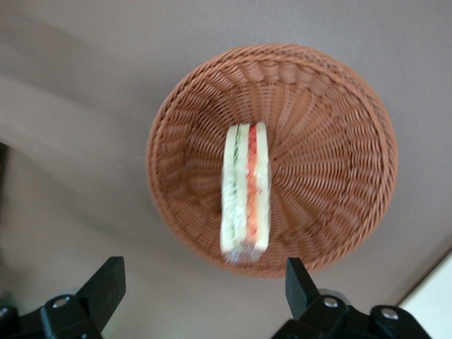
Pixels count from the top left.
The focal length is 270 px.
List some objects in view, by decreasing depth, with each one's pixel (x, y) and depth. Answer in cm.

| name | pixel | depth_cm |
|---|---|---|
| brown wicker basket | [333, 155] | 34.7 |
| wrapped sandwich | [245, 224] | 28.0 |

